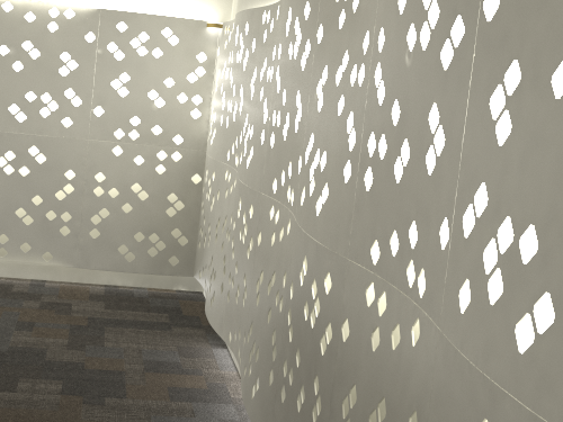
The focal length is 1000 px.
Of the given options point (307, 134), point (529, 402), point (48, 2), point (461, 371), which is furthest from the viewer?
point (48, 2)

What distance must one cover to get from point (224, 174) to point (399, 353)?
2.64m

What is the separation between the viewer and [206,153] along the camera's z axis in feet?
16.1

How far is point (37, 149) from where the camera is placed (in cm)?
505

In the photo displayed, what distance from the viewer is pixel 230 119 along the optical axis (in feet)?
14.2

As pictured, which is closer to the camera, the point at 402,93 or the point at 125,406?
the point at 402,93

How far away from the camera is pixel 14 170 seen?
16.6 ft

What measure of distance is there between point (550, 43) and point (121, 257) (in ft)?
13.0

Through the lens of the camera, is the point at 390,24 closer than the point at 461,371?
No

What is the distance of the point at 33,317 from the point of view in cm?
436

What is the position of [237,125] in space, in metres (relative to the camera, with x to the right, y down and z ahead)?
(-0.18, -0.35, 4.12)

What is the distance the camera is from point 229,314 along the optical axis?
3863mm

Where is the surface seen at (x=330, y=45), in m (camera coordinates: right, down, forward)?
(0.12, -0.42, 2.54)

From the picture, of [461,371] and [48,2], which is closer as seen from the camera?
[461,371]

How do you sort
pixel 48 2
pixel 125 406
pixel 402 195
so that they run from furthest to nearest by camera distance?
pixel 48 2 > pixel 125 406 > pixel 402 195

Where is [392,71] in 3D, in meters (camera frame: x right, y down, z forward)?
(0.21, -0.27, 1.93)

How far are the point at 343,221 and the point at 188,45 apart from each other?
295cm

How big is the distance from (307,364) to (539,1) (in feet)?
4.31

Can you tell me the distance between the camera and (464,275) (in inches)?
58.1

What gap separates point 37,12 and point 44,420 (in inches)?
94.6

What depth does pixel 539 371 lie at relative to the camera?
119 cm

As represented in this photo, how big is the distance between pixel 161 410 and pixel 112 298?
163 cm

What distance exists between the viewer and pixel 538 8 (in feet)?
4.39
